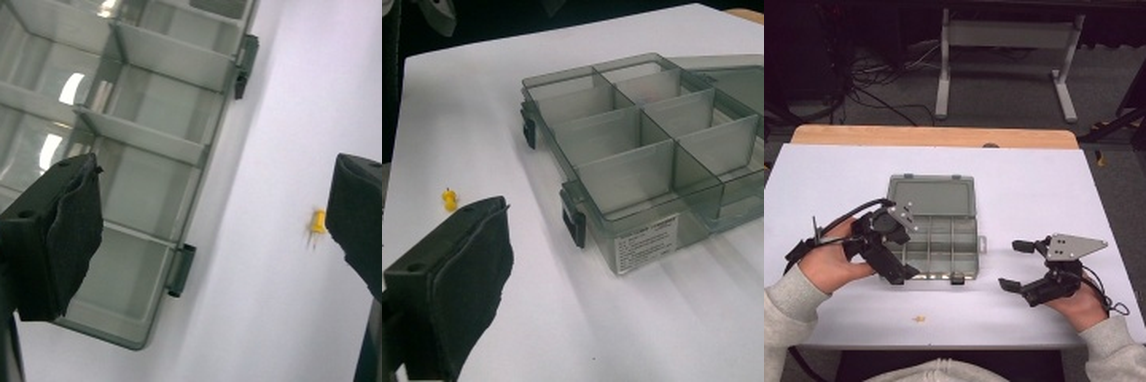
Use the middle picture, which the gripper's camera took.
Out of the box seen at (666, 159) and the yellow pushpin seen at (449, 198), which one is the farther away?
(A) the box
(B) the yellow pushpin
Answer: B
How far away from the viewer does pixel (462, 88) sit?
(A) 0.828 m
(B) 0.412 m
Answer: B
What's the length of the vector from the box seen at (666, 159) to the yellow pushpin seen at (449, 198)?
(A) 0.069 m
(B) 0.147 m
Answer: B
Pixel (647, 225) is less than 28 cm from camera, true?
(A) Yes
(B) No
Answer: A
